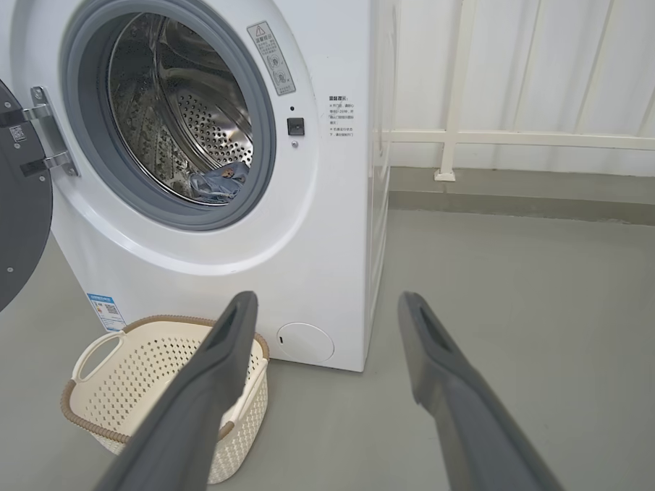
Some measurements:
**What distance separates point [132, 242] from the white railing at pixel [577, 139]? In centimeters, please. Tell me briefly.**
~116.4 cm

